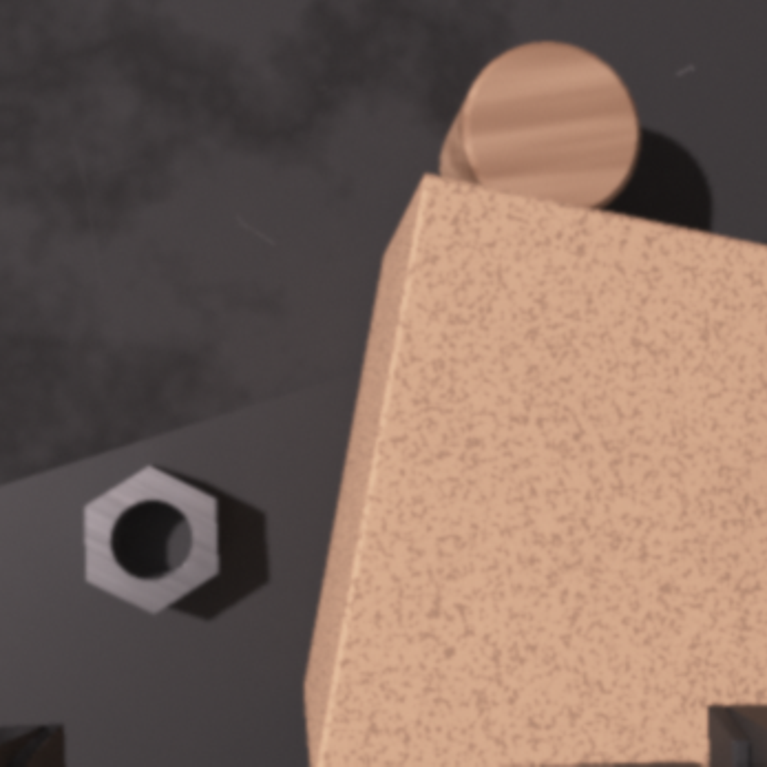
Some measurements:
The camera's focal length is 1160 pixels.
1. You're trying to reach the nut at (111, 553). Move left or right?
Left
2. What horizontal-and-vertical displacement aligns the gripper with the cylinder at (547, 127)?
Right: 28 millimetres and up: 99 millimetres
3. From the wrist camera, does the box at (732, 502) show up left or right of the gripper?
Right
